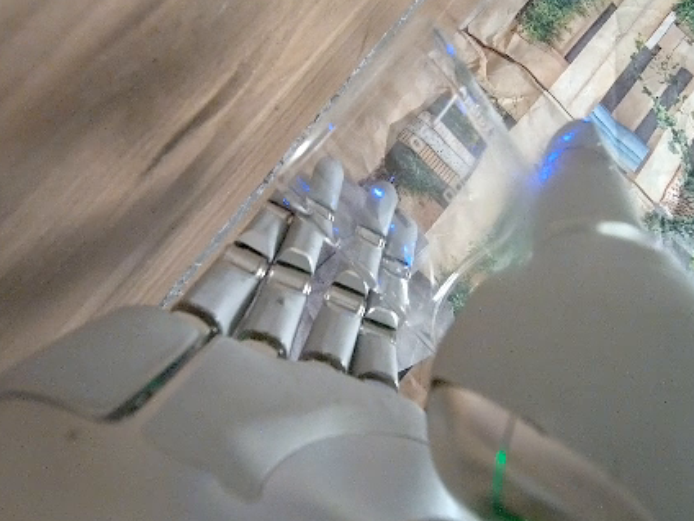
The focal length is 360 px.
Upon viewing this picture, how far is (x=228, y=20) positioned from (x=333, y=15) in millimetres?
85

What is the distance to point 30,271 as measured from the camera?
0.400ft

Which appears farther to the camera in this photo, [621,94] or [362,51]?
[621,94]

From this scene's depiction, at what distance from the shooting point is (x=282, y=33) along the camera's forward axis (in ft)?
0.541

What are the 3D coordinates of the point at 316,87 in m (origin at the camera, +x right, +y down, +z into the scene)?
(-0.020, -0.103, 0.240)

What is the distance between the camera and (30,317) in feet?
0.449

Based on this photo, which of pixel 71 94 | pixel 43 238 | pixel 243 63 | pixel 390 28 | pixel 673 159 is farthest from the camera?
pixel 673 159

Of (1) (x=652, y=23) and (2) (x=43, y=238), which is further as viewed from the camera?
(1) (x=652, y=23)

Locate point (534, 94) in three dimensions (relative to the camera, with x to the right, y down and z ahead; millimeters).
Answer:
(316, -258, 621)

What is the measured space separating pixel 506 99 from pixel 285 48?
0.549m

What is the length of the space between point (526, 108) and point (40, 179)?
67.2 centimetres

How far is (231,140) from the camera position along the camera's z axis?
18.5 cm

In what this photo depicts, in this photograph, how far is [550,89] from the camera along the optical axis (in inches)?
24.76

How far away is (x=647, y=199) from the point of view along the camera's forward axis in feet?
2.004

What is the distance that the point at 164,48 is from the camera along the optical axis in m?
0.113

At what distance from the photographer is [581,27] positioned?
2.227ft

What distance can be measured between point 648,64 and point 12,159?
93.2 centimetres

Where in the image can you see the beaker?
[464, 161]
